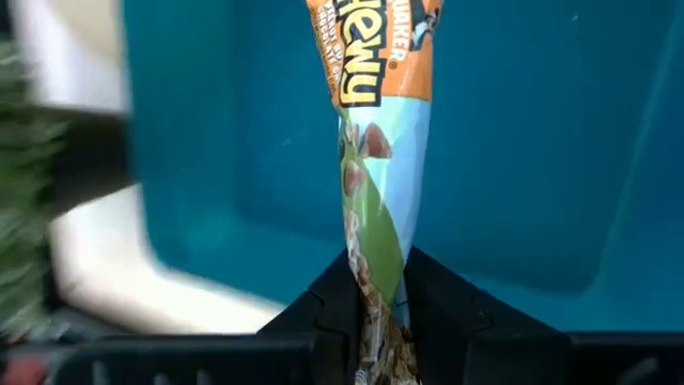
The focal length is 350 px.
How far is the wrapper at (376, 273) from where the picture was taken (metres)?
roughly 0.079m
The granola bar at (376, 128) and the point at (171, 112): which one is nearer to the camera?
the granola bar at (376, 128)
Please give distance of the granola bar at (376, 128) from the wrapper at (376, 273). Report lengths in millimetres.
roughly 32mm
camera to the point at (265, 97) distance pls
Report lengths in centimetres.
roughly 21.1cm
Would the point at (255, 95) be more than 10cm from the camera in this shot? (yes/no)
yes
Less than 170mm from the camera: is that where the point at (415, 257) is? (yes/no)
yes
